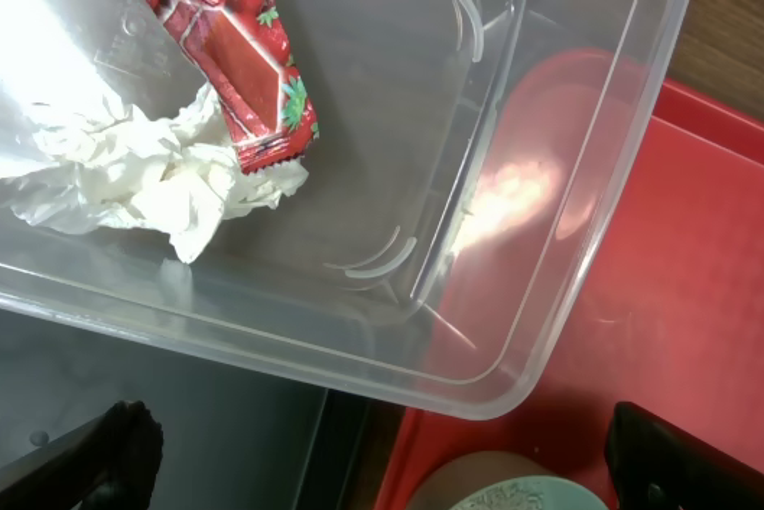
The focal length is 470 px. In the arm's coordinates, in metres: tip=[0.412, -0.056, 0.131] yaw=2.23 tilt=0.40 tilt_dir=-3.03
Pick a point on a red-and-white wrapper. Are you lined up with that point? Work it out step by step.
Red-and-white wrapper: at (250, 87)
Where the gripper would land: (350, 364)
Offset right in the picture ≈ -0.028 m
Offset up in the picture ≈ 0.088 m
Picture right, in the arm's axes = (cos(yaw), sin(yaw)) = (cos(2.23), sin(2.23)) = (-0.612, 0.790)
Picture up, in the arm's axes = (-sin(yaw), cos(yaw)) = (-0.790, -0.612)
Move = offset right × picture right + offset up × picture up = -0.028 × (-0.612, 0.790) + 0.088 × (-0.790, -0.612) = (-0.052, -0.076) m
Goal = tip + move = (0.412, -0.056) + (-0.052, -0.076) = (0.360, -0.132) m
Length of the move = √((-0.052)² + (-0.076)²) = 0.092 m
Lined up (within 0.02 m)? 0.092 ≥ 0.02, so no
